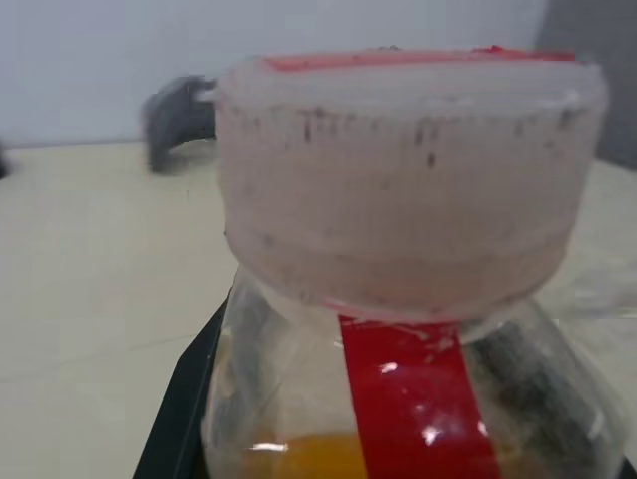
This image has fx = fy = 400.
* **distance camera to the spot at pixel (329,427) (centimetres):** 6.5
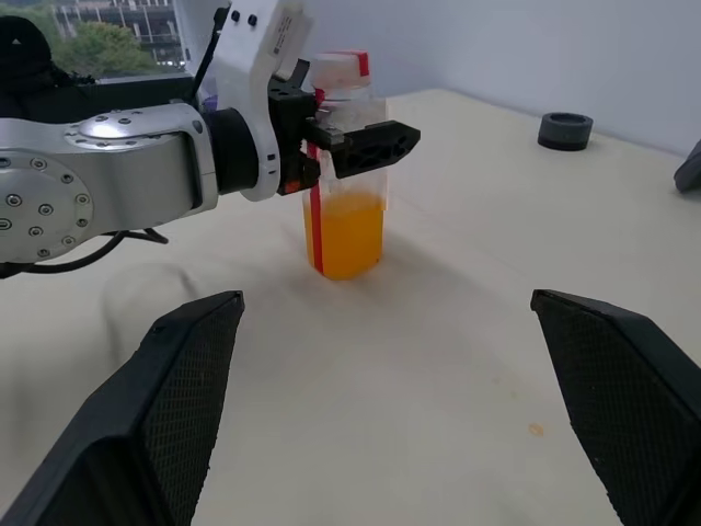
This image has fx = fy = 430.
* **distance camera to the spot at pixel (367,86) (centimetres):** 26.1
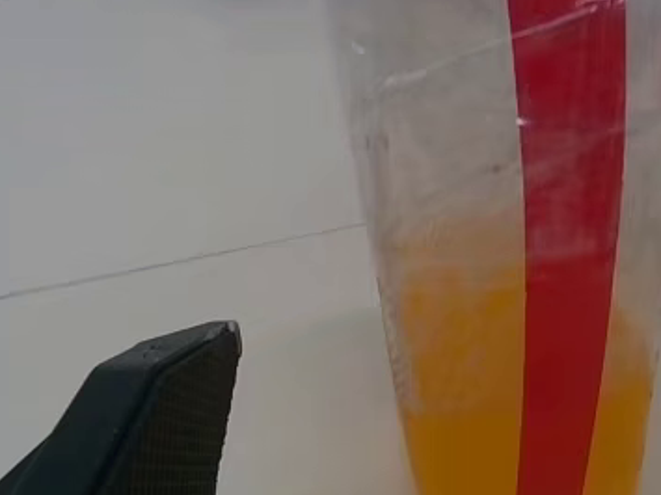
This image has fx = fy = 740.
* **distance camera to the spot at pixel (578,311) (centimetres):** 10.4
